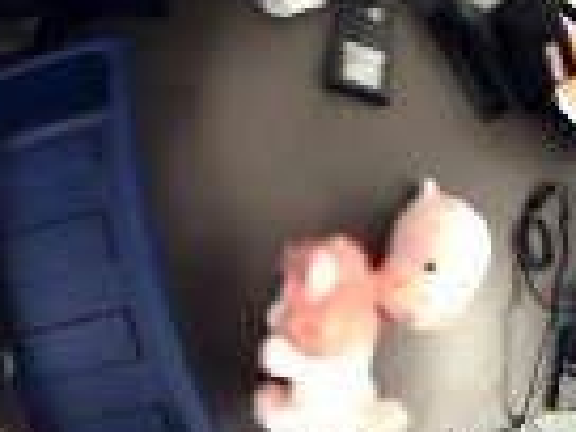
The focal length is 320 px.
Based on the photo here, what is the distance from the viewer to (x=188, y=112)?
332mm

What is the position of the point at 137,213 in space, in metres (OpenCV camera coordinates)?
(-0.101, -0.001, 0.208)

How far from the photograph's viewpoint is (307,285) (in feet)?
0.81

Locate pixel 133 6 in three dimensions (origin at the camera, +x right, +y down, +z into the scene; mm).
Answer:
(-192, -241, 319)

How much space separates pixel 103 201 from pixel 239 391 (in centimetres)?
22.9

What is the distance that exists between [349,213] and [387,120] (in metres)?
0.13

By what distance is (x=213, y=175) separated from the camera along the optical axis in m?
0.33

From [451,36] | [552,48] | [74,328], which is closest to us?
[74,328]

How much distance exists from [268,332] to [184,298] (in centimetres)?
8.8

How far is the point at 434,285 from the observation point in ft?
0.87

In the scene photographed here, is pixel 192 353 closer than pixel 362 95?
Yes

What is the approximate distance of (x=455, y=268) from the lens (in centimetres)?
26.4

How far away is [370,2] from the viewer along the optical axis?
1.237ft

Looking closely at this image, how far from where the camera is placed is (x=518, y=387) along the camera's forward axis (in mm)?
363

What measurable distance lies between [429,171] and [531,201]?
203mm

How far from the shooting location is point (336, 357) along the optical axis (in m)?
0.24

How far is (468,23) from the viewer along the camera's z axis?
38.4cm

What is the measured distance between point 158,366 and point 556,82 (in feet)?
1.99

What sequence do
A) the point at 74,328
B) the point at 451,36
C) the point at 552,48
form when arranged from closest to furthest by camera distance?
the point at 74,328 → the point at 552,48 → the point at 451,36

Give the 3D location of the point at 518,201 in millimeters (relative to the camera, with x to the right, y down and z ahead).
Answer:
(348, -20, 406)

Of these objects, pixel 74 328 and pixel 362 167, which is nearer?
pixel 74 328

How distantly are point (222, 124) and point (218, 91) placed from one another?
42 millimetres

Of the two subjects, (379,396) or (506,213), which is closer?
(379,396)
